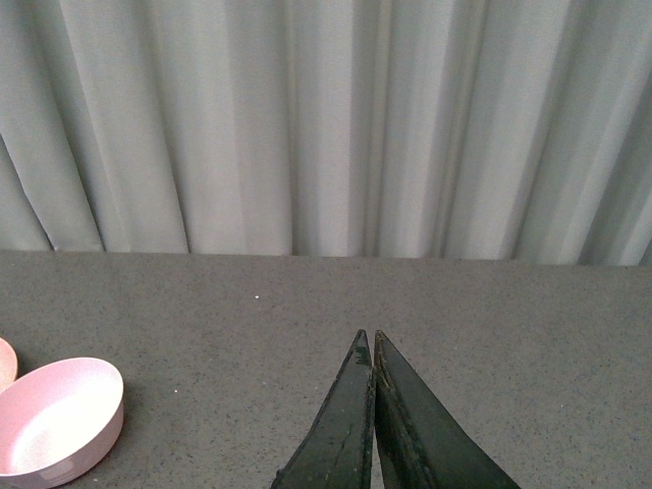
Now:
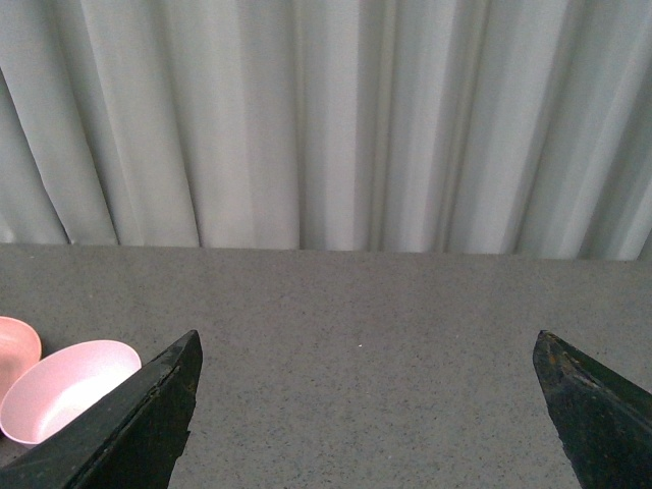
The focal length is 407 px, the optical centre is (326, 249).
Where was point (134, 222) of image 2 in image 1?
[120, 228]
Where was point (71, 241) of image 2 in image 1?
[54, 248]
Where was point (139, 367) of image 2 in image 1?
[121, 385]
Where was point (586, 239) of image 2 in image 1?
[586, 244]
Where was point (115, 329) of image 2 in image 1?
[98, 343]
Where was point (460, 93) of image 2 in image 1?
[458, 94]
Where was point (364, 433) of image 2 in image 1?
hidden
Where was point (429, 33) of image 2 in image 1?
[426, 31]
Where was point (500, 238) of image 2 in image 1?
[499, 243]
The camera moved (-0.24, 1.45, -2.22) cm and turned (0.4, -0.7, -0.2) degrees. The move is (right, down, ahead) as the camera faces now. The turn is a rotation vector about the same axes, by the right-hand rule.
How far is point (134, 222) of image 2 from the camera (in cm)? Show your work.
Same point in image 1: (120, 228)
Lens distortion: small
Without the rotation = (120, 228) rotated by (-0.4, 0.7, 0.2) degrees = (126, 230)
Shift in x = 126 - 134 = -8 px, too small to triangulate
Depth by eye ≈ 68.7 cm
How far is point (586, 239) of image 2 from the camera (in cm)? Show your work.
Same point in image 1: (586, 244)
Lens distortion: small
Without the rotation = (586, 244) rotated by (-0.4, 0.7, 0.2) degrees = (593, 248)
Shift in y = 248 - 239 = 9 px, too small to triangulate
Depth by eye ≈ 70.0 cm
